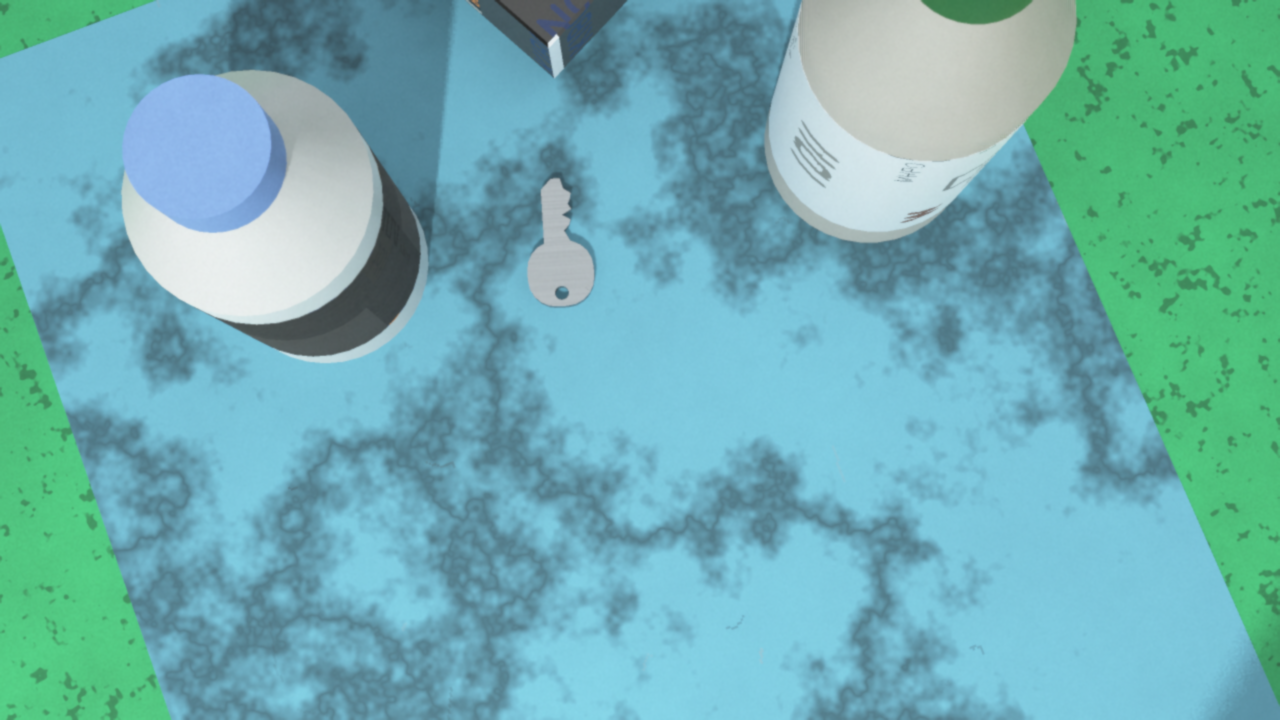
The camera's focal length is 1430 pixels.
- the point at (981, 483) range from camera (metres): 0.40
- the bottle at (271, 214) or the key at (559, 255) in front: bottle
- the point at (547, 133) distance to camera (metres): 0.42
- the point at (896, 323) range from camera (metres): 0.41
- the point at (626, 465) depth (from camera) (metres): 0.40
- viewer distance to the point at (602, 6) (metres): 0.40
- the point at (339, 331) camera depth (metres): 0.37
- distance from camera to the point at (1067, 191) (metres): 0.41
